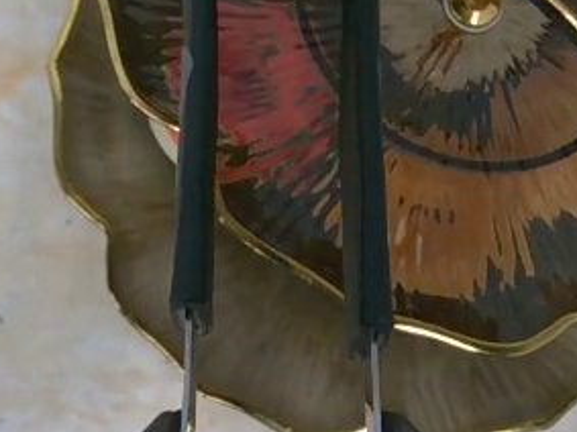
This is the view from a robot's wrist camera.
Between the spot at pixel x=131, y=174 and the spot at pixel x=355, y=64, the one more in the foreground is the spot at pixel x=355, y=64.
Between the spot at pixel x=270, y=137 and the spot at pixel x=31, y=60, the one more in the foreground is the spot at pixel x=270, y=137.
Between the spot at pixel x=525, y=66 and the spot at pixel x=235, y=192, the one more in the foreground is the spot at pixel x=235, y=192.
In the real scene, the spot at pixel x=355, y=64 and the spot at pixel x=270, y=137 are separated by 5.9cm, point to point.
